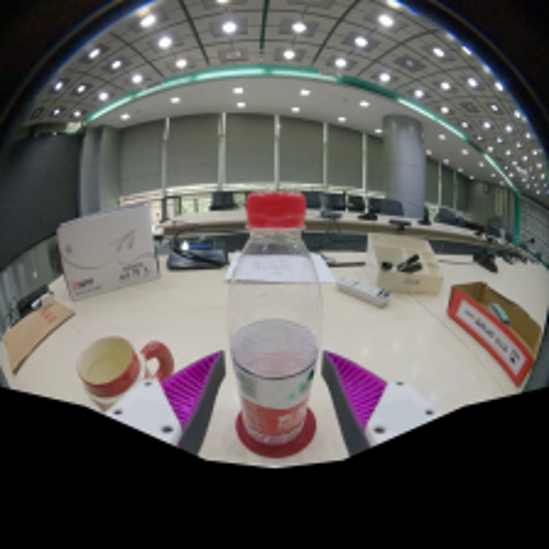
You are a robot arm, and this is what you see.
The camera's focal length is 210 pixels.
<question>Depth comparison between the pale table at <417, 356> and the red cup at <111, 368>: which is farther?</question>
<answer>The pale table</answer>
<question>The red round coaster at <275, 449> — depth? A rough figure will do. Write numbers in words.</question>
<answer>Sixteen centimetres</answer>
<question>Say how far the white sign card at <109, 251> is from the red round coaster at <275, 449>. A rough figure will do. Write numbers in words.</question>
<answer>Fifty-eight centimetres</answer>
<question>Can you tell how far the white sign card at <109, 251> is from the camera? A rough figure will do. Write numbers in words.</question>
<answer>Forty-four centimetres</answer>
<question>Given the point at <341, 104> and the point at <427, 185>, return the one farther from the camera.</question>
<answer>The point at <427, 185></answer>
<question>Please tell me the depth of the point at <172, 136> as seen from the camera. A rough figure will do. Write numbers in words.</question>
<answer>Three hundred ninety centimetres</answer>
